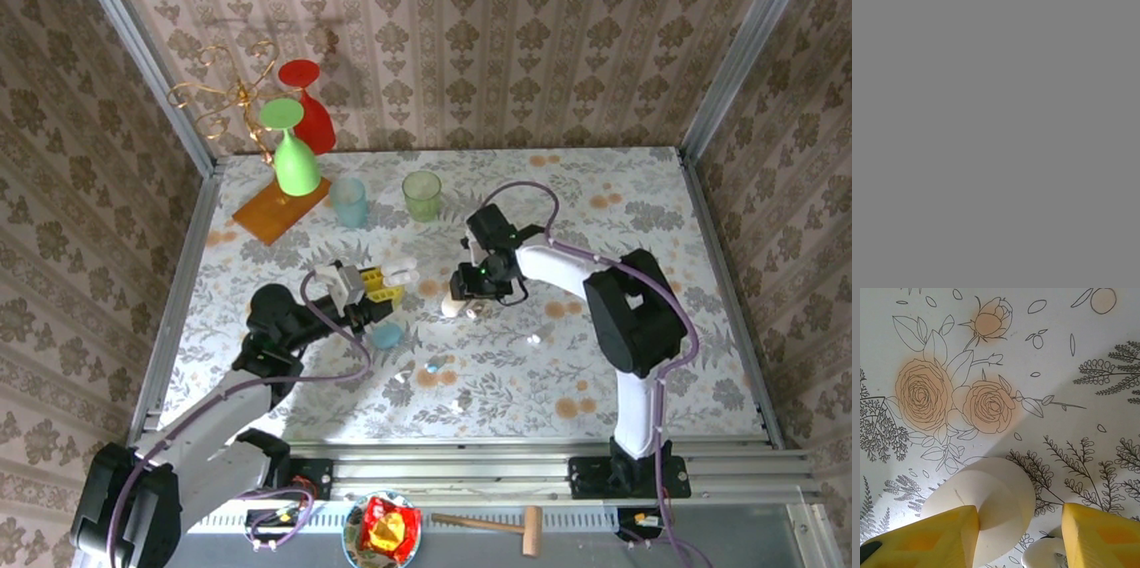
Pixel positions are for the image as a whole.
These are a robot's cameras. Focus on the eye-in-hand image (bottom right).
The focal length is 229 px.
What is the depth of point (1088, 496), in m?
0.102
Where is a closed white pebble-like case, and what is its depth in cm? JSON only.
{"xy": [995, 499], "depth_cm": 9.7}
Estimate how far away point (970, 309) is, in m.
0.105
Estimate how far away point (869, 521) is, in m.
0.168
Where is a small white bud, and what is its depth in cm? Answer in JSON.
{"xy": [1040, 554], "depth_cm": 10.7}
